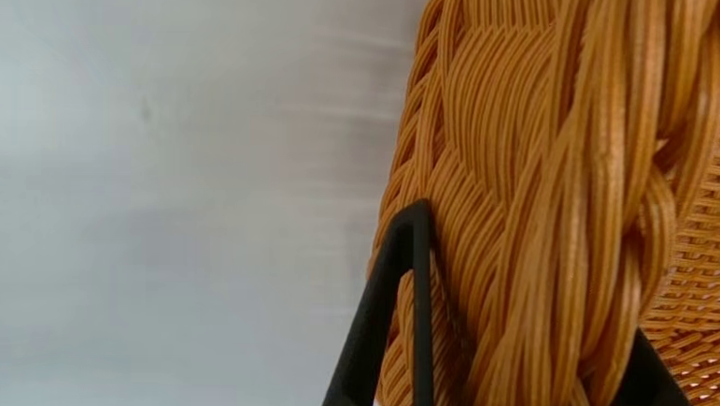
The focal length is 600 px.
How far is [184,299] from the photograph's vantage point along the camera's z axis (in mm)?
195

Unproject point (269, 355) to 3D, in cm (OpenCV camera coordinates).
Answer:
(-3.2, 5.4, 21.6)

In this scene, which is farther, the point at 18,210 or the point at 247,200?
the point at 247,200

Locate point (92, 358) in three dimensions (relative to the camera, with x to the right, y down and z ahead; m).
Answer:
(-0.081, 0.048, 0.193)

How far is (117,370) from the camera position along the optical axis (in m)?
0.197

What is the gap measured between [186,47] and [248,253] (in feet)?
0.212

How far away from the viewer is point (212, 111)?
176 mm

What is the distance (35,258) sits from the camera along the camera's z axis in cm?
17.5

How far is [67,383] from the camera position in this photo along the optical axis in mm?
193

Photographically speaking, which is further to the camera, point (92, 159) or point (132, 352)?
point (132, 352)

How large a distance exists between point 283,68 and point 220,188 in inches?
1.56

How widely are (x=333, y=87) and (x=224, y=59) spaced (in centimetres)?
3.2

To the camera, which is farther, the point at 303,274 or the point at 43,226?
the point at 303,274

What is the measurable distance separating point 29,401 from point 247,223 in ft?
0.277

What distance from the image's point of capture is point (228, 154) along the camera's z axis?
0.182 meters

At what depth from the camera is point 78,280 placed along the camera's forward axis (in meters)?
0.181

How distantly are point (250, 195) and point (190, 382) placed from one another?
0.229 ft

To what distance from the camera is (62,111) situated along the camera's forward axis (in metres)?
0.163

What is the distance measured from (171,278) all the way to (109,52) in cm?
6.7

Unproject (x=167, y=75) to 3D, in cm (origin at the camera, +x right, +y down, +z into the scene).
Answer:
(-4.9, -3.3, 16.8)

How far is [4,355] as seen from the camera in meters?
0.182
